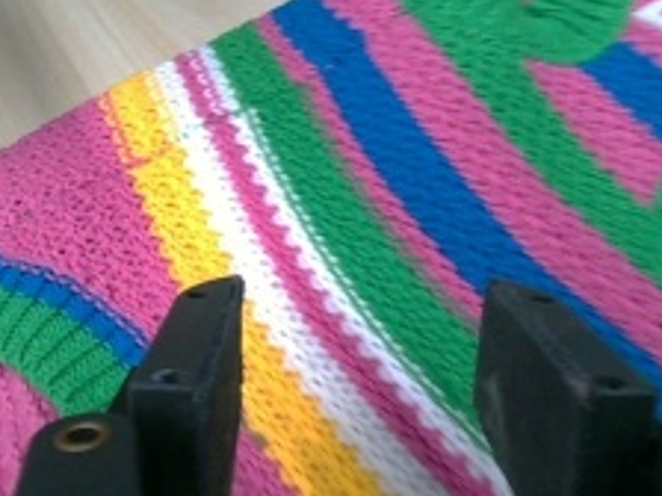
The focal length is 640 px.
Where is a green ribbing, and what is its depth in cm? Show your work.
Position in the image: (400, 302)
Opposite edges: (328, 256), (379, 220)
Size in the image = √((379 − 328)² + (256 − 220)²) = 62 px
True size ≈ 1.4 cm
Distance from the camera = focal length × true size / size in the image = 640 × 1.4 / 62 = 14.5 cm
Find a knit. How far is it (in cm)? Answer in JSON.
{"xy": [453, 128], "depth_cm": 14.7}
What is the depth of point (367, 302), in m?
0.134
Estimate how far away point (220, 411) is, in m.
0.076
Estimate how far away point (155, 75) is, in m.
0.172
